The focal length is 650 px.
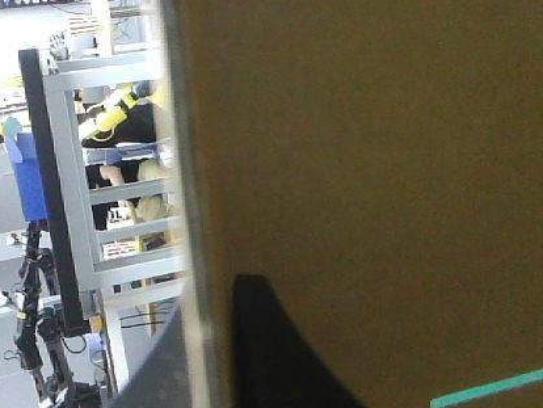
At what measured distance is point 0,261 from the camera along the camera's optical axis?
508.8 centimetres

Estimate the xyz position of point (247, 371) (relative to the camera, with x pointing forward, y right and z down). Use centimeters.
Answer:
(8.8, -0.3, 2.2)

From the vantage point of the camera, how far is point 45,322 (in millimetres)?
1911

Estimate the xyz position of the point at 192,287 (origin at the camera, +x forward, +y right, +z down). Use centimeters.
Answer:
(11.2, -1.4, 1.4)

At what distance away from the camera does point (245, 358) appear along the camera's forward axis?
0.299ft

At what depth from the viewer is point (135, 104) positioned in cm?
325.6

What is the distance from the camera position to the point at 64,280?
5.934ft

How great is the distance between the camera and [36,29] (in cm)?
506.5

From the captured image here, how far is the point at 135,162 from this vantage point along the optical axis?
3722 mm

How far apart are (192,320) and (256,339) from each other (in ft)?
0.035

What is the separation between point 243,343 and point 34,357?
201.3 cm

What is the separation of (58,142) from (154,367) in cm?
175.6

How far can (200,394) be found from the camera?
8.0cm

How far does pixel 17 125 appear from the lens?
226.1 centimetres

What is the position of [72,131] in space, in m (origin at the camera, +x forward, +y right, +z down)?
(1.750, -0.549, -0.199)
